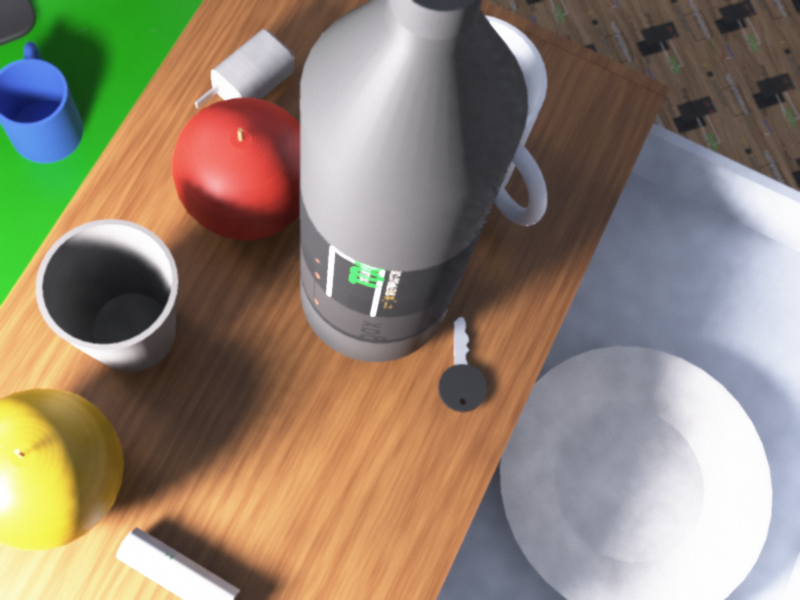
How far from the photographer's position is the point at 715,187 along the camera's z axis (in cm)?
72.1

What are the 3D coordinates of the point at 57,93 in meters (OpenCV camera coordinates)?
(-0.350, -0.211, 1.074)

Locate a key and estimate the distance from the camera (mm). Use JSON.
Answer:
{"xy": [461, 377], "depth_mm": 607}

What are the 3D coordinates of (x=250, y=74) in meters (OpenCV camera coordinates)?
(-0.090, -0.136, 0.633)

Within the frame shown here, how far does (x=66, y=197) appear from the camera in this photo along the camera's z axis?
1.064 m

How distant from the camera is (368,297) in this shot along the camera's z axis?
1.641ft

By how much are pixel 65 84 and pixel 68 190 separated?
11.0 cm

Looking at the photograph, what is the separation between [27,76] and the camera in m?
1.043

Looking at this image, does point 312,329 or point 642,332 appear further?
point 642,332

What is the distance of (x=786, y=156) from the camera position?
2224mm

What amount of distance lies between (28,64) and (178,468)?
59.9 centimetres

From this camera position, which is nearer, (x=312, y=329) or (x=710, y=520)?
(x=312, y=329)

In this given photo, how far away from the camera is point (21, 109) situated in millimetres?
1083

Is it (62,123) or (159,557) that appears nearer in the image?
(159,557)

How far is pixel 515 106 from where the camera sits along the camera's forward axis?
1.285 ft

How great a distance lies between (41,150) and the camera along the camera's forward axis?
104.7cm

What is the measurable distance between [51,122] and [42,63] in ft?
0.203

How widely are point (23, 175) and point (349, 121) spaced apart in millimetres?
783

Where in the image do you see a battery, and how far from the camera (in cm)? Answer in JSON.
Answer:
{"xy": [173, 569], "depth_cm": 54.6}
